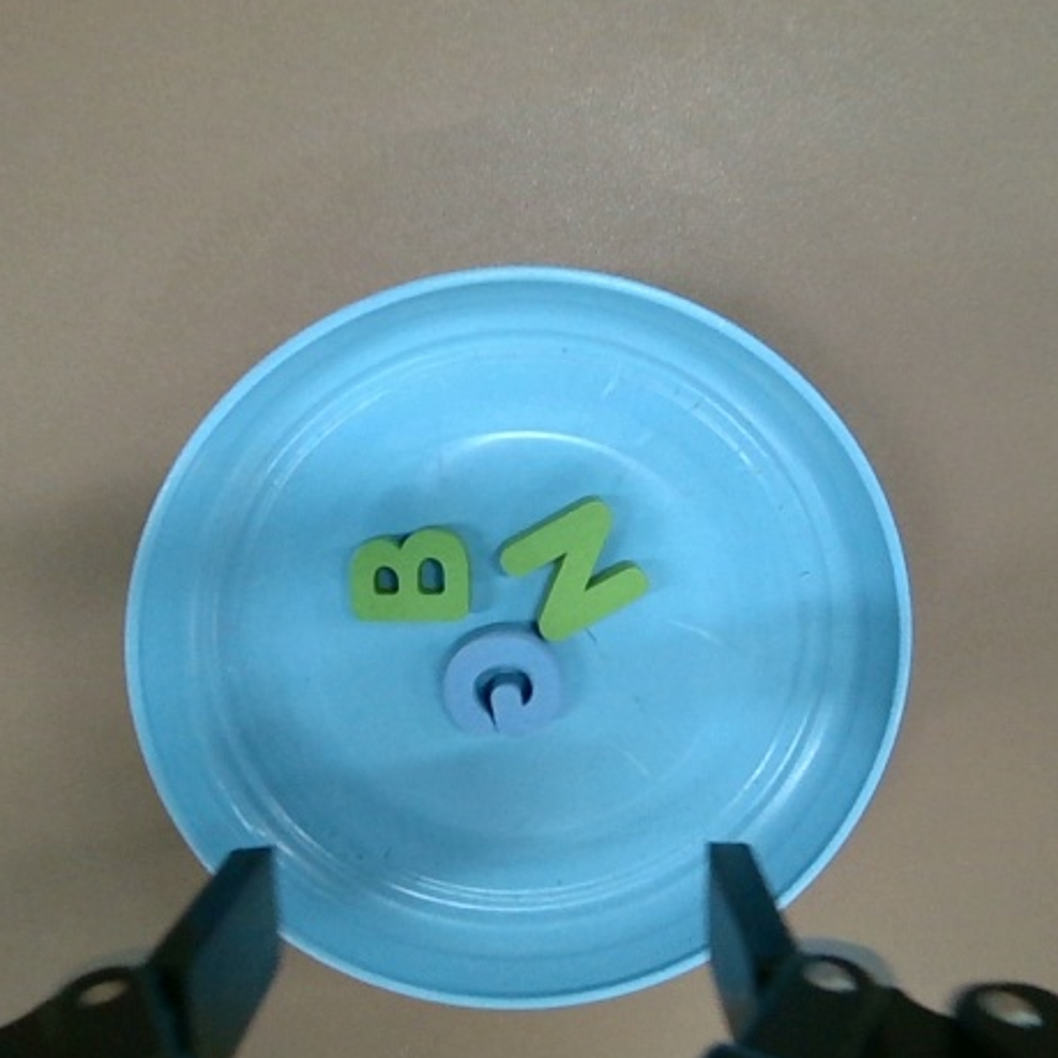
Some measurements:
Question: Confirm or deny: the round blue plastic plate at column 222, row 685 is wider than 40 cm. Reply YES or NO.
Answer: NO

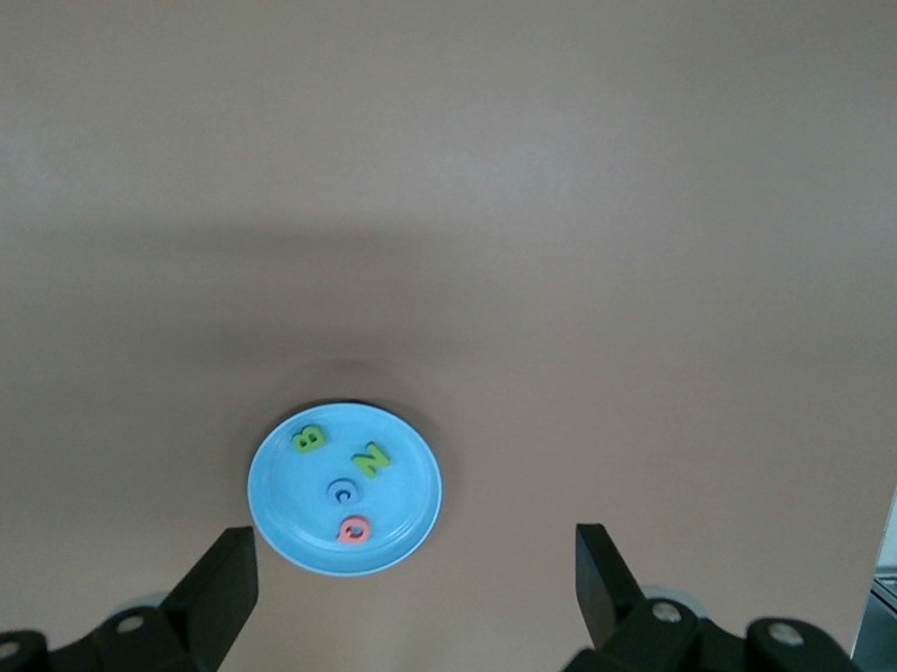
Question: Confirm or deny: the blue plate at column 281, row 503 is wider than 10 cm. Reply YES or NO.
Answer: YES

